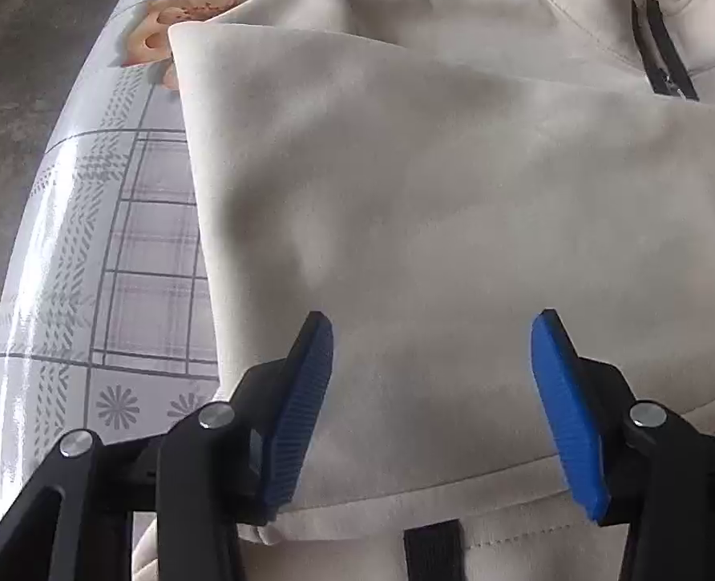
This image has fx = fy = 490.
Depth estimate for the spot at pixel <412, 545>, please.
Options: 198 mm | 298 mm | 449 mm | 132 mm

132 mm

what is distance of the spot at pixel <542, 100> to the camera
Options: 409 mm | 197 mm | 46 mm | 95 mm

197 mm

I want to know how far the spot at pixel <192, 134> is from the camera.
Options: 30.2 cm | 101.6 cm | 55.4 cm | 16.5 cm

16.5 cm

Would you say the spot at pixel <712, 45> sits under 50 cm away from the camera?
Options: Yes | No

Yes

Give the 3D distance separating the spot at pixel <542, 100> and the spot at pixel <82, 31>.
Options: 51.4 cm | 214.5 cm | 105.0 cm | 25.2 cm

105.0 cm

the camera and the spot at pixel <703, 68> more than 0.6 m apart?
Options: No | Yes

No

